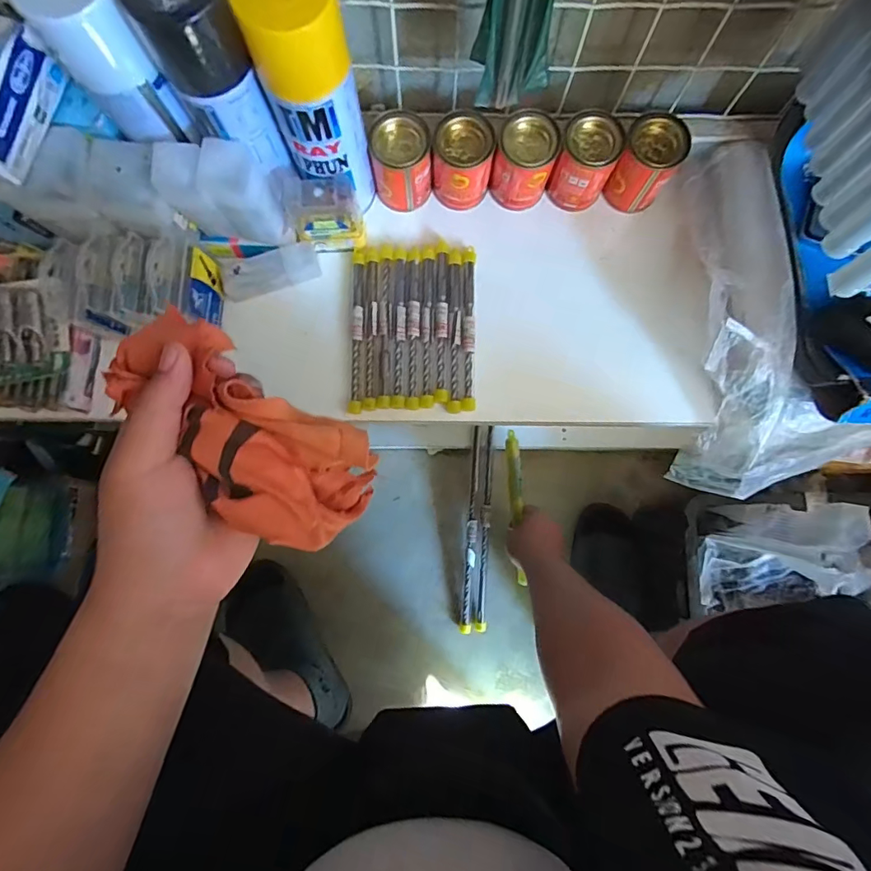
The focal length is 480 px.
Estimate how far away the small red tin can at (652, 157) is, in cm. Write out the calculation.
Opposite edges: (672, 114), (623, 213)
True size: about 10.5 cm
Size in the image = sqrt((672 - 623)^2 + (213 - 114)^2) = 110 px
Depth = focal length * true size / size in the image = 480 * 10.5 / 110 = 45.8 cm
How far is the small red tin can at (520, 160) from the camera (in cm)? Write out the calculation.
Opposite edges: (535, 110), (512, 210)
True size: about 9.8 cm
Size in the image = sqrt((535 - 512)^2 + (210 - 110)^2) = 103 px
Depth = focal length * true size / size in the image = 480 * 9.8 / 103 = 45.7 cm
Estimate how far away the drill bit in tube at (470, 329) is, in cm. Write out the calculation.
Opposite edges: (469, 247), (469, 411)
True size: about 15.9 cm
Size in the image = 411 - 247 = 164 px
Depth = focal length * true size / size in the image = 480 * 15.9 / 164 = 46.5 cm
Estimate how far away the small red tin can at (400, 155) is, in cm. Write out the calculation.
Opposite edges: (398, 110), (402, 212)
True size: about 9.7 cm
Size in the image = sqrt((402 - 398)^2 + (212 - 110)^2) = 102 px
Depth = focal length * true size / size in the image = 480 * 9.7 / 102 = 45.6 cm
